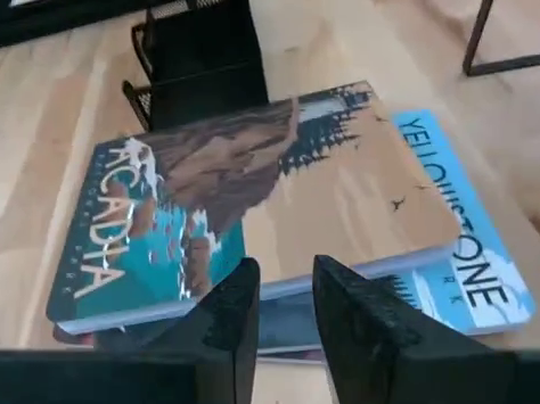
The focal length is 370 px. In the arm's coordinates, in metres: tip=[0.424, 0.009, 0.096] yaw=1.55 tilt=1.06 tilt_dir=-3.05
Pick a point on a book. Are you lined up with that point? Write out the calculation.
Book: at (285, 181)
Going straight down, the gripper lands at: (313, 367)
Gap right in the image ≈ -0.004 m
Gap up in the image ≈ 0.097 m
Image right, in the arm's axes = (cos(yaw), sin(yaw)) = (cos(1.55), sin(1.55)) = (0.021, 1.000)
Image up, in the arm's axes = (-sin(yaw), cos(yaw)) = (-1.000, 0.021)
Move = gap right · image right + gap up · image up = -0.004 · (0.021, 1.000) + 0.097 · (-1.000, 0.021) = (-0.097, -0.002) m
Target = tip + move = (0.424, 0.009) + (-0.097, -0.002) = (0.327, 0.007) m
Length of the move = √((-0.097)² + (-0.002)²) = 0.097 m
Lined up (within 0.02 m)? 0.097 ≥ 0.02, so no
